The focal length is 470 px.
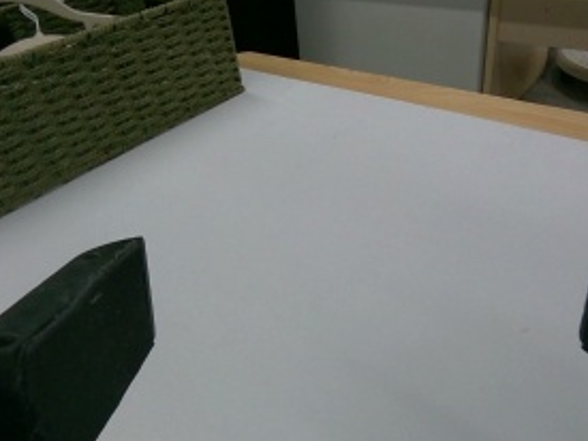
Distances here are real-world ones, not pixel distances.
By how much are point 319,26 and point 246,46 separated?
1.379 feet

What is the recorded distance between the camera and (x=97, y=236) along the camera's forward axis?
1.252ft

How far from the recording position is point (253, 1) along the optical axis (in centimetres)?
140.8

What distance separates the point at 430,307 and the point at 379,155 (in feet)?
0.60

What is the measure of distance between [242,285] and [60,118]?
0.26 meters

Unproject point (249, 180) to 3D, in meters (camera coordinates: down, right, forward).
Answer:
(-0.035, -0.039, 0.413)

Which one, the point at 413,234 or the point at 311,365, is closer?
the point at 311,365

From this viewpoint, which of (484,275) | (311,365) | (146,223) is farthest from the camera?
(146,223)

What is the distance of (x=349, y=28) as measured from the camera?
5.478 feet

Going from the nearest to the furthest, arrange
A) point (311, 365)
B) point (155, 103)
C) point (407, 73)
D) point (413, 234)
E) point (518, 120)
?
point (311, 365) < point (413, 234) < point (518, 120) < point (155, 103) < point (407, 73)

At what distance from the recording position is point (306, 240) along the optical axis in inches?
13.22

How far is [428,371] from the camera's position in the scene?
237 millimetres

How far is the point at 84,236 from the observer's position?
1.260 feet

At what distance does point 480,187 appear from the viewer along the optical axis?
353 mm

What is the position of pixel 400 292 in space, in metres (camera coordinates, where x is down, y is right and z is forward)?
(0.044, 0.066, 0.283)

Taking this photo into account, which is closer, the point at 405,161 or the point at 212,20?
the point at 405,161

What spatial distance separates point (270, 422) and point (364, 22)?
63.83 inches

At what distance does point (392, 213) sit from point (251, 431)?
186 millimetres

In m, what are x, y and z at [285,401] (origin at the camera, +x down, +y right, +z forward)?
(0.093, -0.004, 0.238)

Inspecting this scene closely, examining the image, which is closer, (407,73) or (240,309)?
(240,309)

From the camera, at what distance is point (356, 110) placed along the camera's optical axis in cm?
49.5

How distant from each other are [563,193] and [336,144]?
0.655 feet

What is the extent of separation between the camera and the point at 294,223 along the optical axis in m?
0.35
